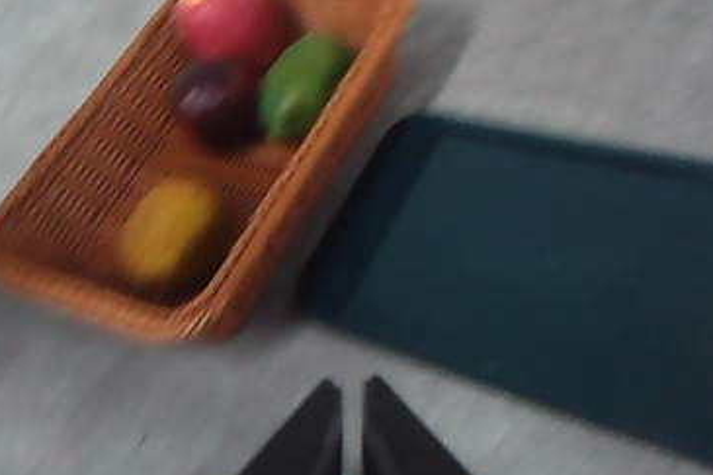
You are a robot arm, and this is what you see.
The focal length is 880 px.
Input: Give me the side offset to the green fruit located at <299, 83>, measured from the fingertips.
(A) left by 29 mm
(B) right by 29 mm
Output: A
Input: what sideways move puts the gripper in line with the dark purple fruit located at <211, 92>?
(A) left by 85 mm
(B) right by 85 mm
Output: A
Input: Along the approach direction, how far is the green fruit located at <299, 83> past the fingertips?
(A) 252 mm
(B) 420 mm
Output: B
Input: how far till the fingertips are even with the dark purple fruit located at <211, 92>
(A) 209 mm
(B) 101 mm
(C) 431 mm
(D) 890 mm
Output: C
